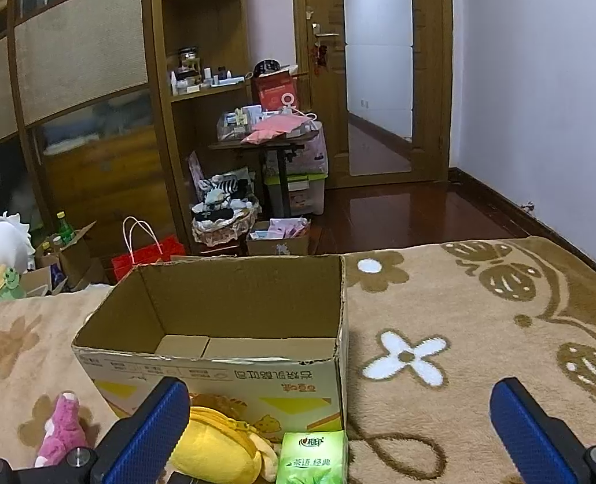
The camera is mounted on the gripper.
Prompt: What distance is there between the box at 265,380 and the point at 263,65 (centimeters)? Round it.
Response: ~173 centimeters

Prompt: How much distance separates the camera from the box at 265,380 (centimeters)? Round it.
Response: ~24 centimeters

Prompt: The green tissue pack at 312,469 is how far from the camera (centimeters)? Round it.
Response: ~23 centimeters

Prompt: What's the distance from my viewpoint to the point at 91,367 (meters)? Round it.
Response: ~0.27 meters

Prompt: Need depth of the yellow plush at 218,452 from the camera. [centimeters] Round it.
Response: ~23 centimeters

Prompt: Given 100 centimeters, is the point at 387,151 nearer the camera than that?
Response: no

